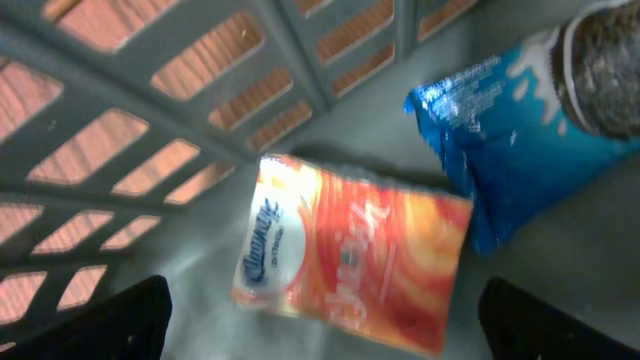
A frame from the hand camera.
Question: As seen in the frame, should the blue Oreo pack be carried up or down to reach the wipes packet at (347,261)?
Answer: Down

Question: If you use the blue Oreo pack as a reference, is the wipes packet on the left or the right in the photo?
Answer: Left

